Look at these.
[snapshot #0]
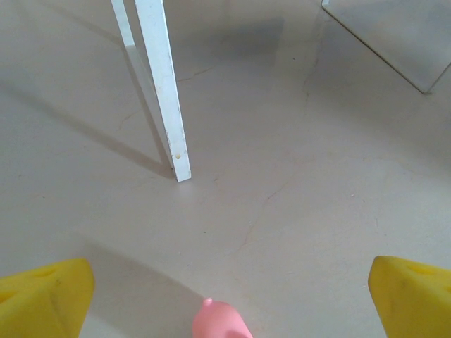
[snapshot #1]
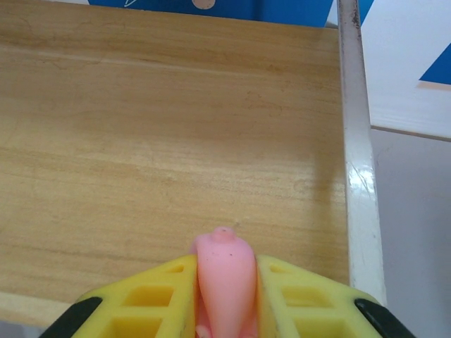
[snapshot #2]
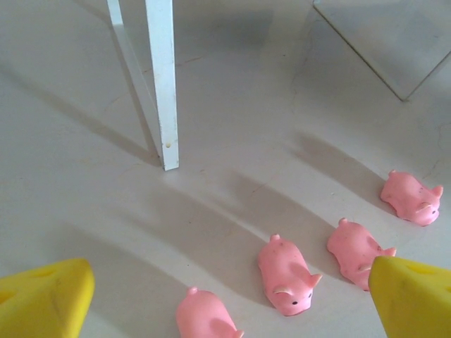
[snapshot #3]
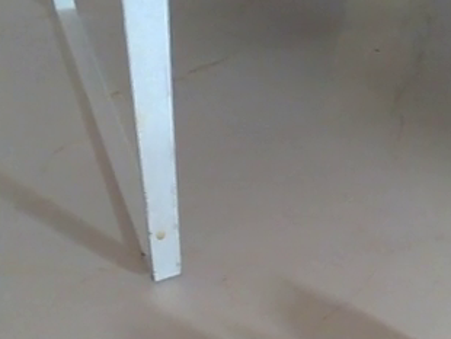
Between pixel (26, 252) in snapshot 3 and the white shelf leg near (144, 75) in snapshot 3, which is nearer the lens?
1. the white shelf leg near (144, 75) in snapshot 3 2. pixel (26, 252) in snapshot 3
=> 1. the white shelf leg near (144, 75) in snapshot 3
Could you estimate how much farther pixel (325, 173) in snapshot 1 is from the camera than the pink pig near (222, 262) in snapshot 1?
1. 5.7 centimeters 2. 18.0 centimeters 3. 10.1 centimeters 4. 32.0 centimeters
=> 1. 5.7 centimeters
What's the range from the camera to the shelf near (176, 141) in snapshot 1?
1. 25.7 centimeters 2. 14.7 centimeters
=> 2. 14.7 centimeters
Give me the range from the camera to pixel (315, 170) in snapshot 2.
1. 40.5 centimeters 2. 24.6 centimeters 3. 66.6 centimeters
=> 2. 24.6 centimeters
